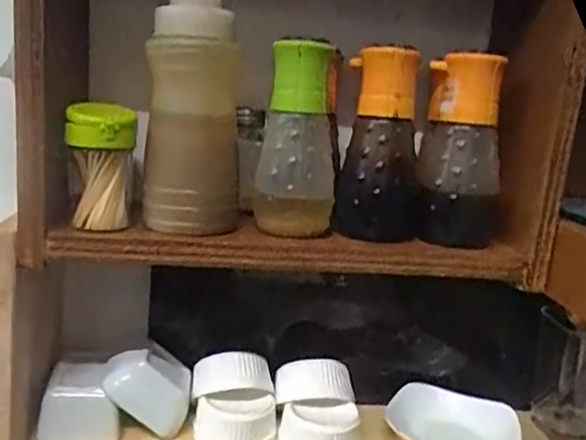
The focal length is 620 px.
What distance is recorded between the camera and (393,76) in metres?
0.436

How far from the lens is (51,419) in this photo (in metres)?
0.483

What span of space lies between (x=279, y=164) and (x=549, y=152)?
0.193 meters

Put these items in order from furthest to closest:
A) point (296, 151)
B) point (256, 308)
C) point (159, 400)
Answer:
point (256, 308)
point (159, 400)
point (296, 151)

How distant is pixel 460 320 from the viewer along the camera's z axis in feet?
1.973

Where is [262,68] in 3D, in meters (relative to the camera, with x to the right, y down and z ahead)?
(-0.024, -0.121, 0.492)

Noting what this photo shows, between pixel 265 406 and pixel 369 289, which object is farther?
pixel 369 289

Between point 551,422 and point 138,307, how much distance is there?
390 millimetres

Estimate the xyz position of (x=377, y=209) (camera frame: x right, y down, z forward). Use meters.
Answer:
(0.062, -0.008, 0.451)

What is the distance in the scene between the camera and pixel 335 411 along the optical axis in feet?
1.675

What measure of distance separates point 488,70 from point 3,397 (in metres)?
0.417

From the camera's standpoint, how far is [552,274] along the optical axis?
445 millimetres

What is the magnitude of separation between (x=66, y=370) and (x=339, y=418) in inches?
9.01

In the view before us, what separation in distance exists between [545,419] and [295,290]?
0.266m

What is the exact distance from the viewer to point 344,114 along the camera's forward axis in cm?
53.7

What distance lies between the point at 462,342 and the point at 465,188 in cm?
22.2

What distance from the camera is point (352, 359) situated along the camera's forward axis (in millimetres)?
595

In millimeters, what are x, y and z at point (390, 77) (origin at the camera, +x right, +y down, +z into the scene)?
(69, -100, 435)

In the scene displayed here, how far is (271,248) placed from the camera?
17.13 inches

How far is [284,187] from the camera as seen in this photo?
0.451m

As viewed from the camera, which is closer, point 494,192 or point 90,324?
point 494,192

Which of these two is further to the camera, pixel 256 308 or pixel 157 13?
pixel 256 308

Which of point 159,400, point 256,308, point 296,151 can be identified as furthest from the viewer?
point 256,308
